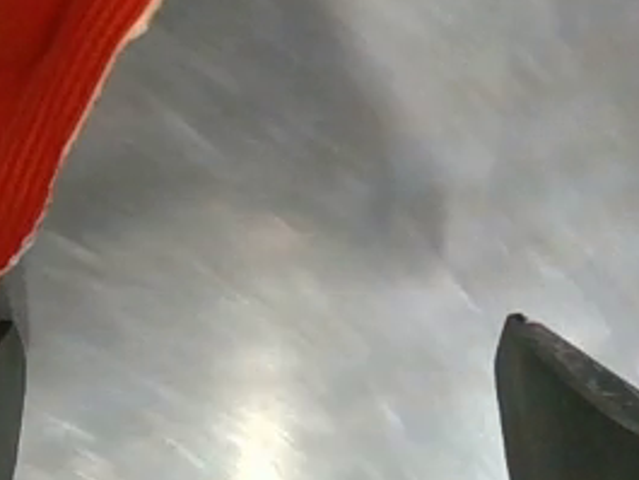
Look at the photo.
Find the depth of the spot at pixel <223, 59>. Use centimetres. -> 14.0
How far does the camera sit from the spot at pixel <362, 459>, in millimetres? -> 184
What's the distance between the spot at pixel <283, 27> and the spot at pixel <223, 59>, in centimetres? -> 0.9
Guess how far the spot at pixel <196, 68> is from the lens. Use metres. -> 0.139
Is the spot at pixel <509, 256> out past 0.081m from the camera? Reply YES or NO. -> YES
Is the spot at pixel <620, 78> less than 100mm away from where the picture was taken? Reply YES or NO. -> NO
